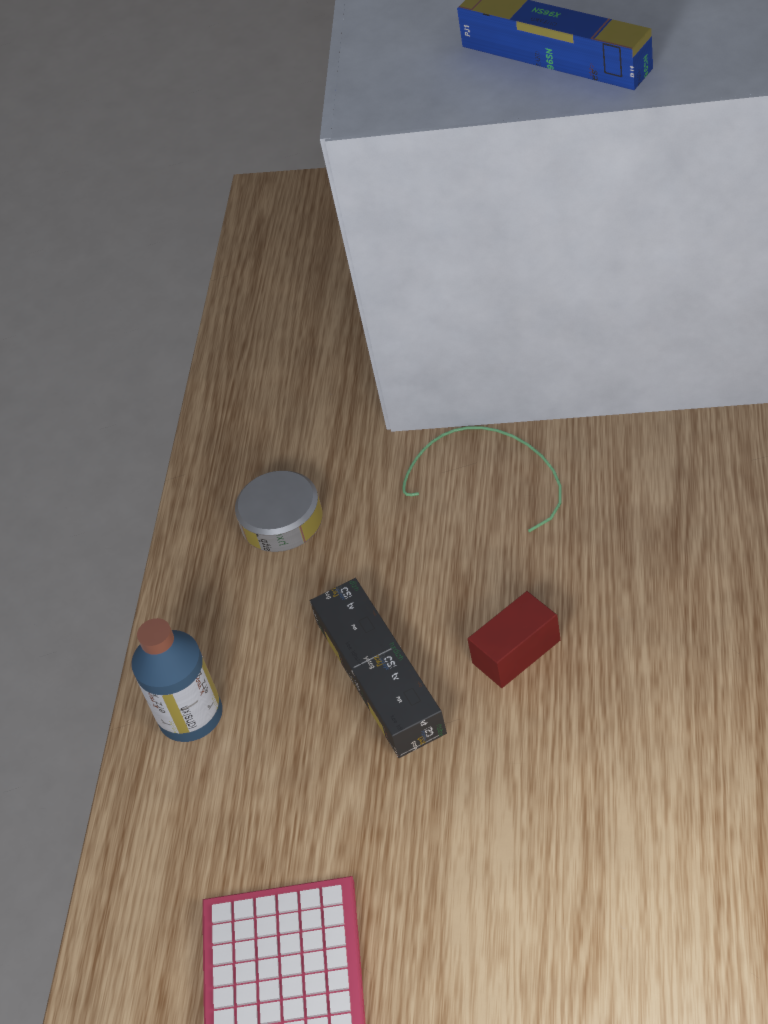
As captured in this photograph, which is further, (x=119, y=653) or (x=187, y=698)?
(x=119, y=653)

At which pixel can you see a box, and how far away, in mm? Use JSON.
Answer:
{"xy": [378, 668], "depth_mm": 1507}

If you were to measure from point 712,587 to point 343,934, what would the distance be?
1.567ft

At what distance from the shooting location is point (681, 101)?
4.664 feet

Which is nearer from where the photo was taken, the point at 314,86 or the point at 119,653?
the point at 119,653

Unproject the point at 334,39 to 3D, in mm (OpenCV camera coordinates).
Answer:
(-47, -445, 1564)

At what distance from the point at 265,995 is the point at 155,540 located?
1.736ft

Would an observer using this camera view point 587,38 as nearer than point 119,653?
Yes

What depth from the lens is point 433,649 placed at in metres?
1.56

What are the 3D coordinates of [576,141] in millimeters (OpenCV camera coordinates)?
(169, -324, 1453)

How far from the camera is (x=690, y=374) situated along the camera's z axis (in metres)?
1.67

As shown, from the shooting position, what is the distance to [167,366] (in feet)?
9.96

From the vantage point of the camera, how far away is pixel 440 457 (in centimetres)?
171.4

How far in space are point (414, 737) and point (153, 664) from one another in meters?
0.24

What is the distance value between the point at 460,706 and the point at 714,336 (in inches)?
17.54

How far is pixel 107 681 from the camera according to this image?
2.59 meters

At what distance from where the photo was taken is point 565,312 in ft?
5.28

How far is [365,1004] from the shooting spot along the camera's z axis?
1.34 metres
